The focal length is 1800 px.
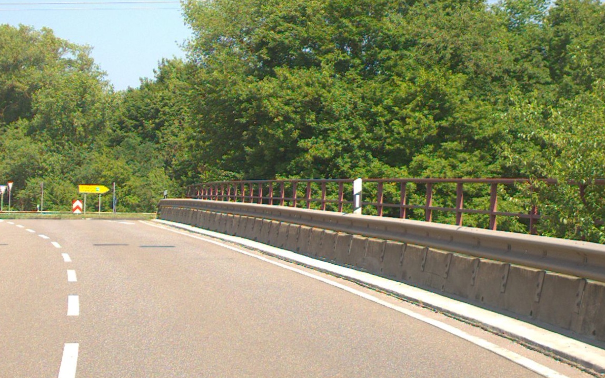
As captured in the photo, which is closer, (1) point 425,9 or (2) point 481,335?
(2) point 481,335

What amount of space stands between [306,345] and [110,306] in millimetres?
4803

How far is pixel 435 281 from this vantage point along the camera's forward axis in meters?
21.8

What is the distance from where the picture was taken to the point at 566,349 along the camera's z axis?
14.3m

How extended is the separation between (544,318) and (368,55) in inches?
1851

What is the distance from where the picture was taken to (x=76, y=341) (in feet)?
49.9

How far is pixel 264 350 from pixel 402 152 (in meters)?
51.8

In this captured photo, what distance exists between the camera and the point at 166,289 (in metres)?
22.1

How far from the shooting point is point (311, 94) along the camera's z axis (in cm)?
6024

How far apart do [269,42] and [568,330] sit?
54.3 m

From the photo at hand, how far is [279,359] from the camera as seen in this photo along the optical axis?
45.5ft

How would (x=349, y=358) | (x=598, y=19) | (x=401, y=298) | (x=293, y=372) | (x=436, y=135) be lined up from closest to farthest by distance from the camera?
(x=293, y=372), (x=349, y=358), (x=401, y=298), (x=436, y=135), (x=598, y=19)

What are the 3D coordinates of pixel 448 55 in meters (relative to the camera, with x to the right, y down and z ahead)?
(5.13, -4.68, 63.44)

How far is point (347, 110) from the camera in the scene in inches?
2436

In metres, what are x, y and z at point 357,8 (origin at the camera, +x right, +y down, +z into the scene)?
(1.94, -6.27, 63.10)

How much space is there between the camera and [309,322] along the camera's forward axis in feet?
56.2

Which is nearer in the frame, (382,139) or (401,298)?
(401,298)

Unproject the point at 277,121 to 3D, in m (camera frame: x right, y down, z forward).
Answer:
(-0.87, -2.30, 62.08)

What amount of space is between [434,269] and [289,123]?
3902cm

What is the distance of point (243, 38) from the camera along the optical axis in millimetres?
68612

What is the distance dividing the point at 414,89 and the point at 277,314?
4305cm

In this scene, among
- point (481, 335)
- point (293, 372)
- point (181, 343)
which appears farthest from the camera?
point (481, 335)

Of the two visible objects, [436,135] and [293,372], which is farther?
[436,135]
